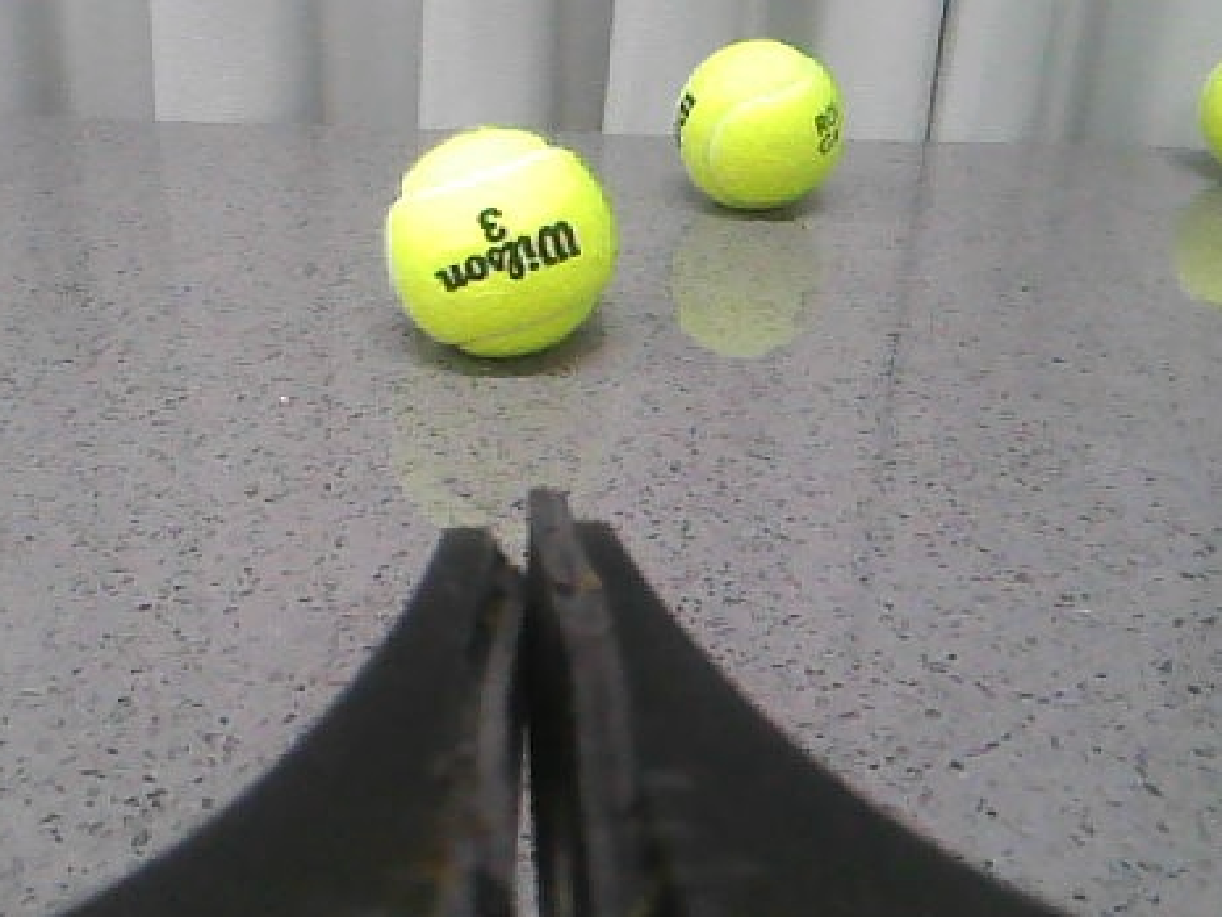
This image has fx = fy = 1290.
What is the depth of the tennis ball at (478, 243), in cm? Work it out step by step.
True size ≈ 6.9 cm
Endpoints: (387, 243), (616, 243)
Size in the image = 616 - 387 = 229 px
Distance from the camera = focal length × true size / size in the image = 1290 × 6.9 / 229 = 38.9 cm
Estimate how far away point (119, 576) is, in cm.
29.3
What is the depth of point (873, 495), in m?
0.327
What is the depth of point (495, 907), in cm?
7.1
